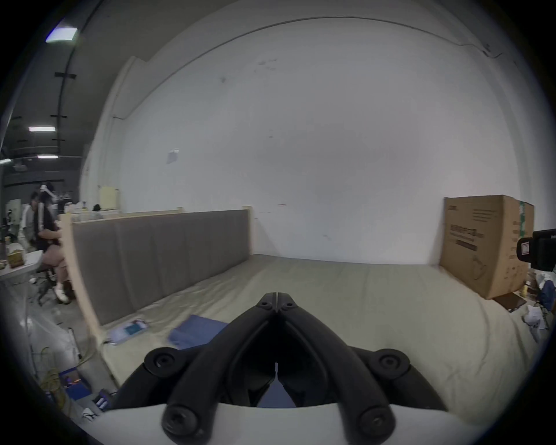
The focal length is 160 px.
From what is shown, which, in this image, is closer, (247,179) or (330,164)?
(330,164)

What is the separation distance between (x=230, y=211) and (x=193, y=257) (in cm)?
40.9

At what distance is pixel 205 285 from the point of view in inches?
28.40

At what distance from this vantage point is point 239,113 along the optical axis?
1262mm

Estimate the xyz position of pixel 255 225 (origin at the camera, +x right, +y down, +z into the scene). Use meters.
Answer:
(-0.181, 0.016, 1.316)

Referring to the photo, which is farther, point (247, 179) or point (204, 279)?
point (247, 179)

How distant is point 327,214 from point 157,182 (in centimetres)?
202.5

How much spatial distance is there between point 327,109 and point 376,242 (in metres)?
1.048

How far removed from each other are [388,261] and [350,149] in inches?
32.99

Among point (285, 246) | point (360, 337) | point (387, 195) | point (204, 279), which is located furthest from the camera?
point (285, 246)

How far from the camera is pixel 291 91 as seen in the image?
109.1cm

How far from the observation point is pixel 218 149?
1.365 m

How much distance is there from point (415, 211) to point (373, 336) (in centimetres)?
95.8

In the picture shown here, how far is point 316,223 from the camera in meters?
1.151

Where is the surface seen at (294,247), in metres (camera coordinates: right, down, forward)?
(0.122, 0.182, 1.224)

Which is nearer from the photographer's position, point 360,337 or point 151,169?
point 360,337

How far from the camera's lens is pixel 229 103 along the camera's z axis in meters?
1.283

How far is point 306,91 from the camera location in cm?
105.4

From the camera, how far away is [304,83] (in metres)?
1.047

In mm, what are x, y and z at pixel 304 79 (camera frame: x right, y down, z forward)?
(220, -1225, 1042)

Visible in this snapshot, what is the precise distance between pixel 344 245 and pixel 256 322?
1133mm

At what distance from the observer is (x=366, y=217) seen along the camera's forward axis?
102.9cm

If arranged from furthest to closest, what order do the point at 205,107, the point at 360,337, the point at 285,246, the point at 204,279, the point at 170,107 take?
the point at 170,107 → the point at 205,107 → the point at 285,246 → the point at 204,279 → the point at 360,337
